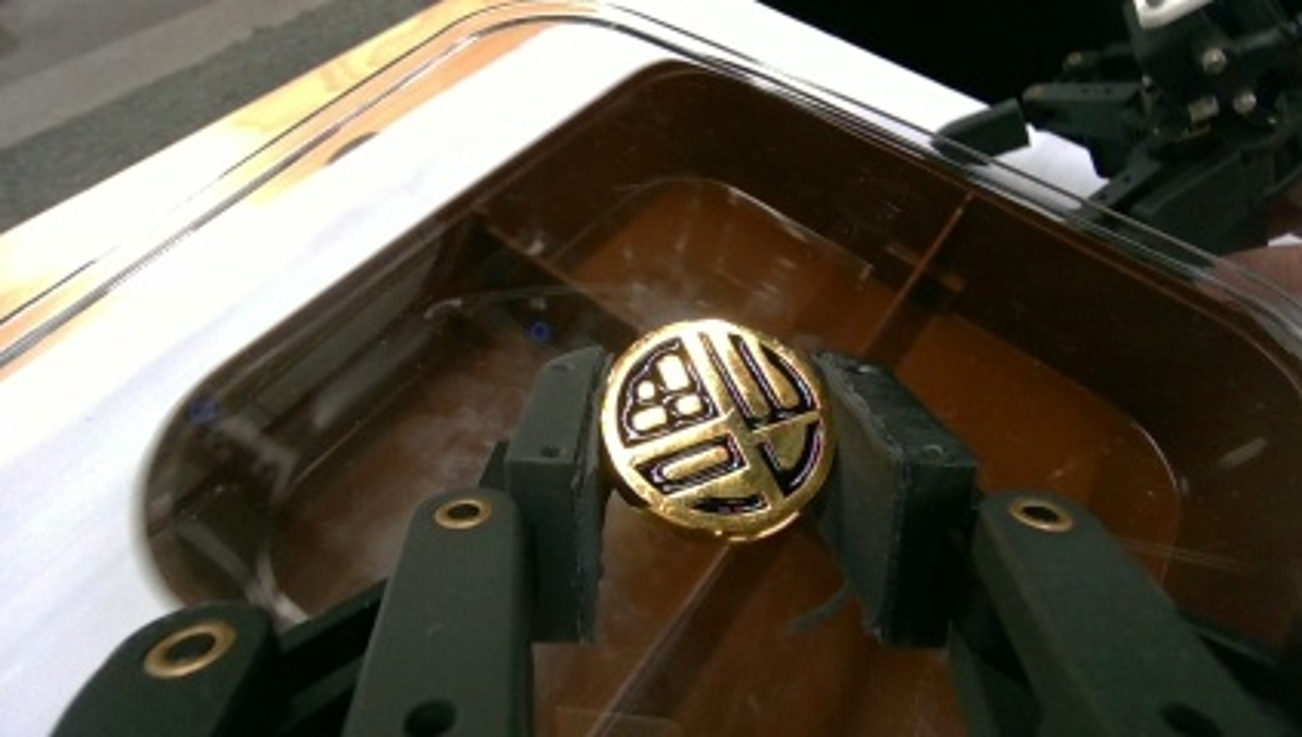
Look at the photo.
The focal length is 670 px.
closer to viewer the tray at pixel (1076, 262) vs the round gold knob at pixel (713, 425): The round gold knob.
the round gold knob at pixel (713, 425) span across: 3.3 cm.
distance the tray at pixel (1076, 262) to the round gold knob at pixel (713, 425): 20.8 cm.
